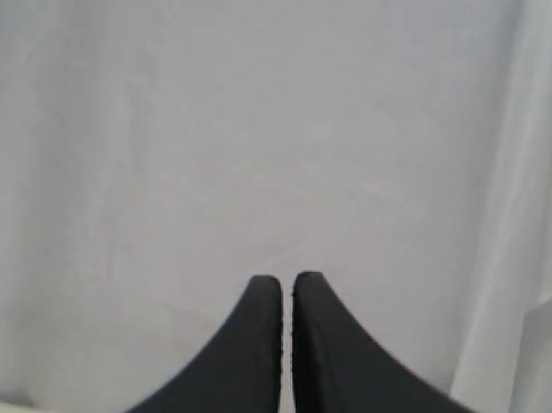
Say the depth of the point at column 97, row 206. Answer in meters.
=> 0.73 m
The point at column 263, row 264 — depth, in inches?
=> 30 in
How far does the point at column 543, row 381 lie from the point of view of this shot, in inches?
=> 29 in
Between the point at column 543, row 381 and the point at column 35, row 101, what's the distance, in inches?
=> 30 in
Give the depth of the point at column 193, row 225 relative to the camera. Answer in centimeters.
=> 74 cm
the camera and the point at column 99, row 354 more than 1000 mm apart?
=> no
